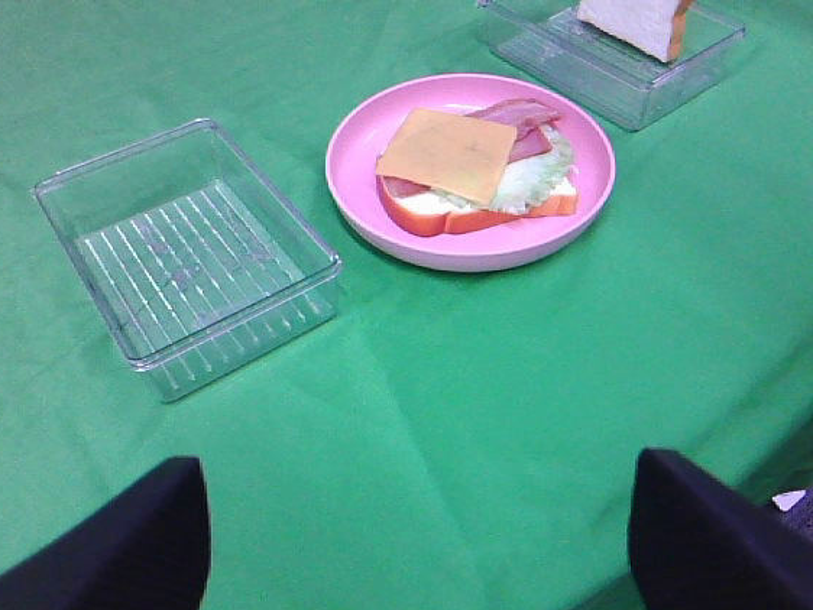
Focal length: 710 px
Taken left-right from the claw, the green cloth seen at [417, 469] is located 0.4 centimetres to the right.
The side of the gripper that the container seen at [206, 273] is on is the left.
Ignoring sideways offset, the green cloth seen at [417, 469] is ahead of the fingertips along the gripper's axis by 23.7 centimetres.
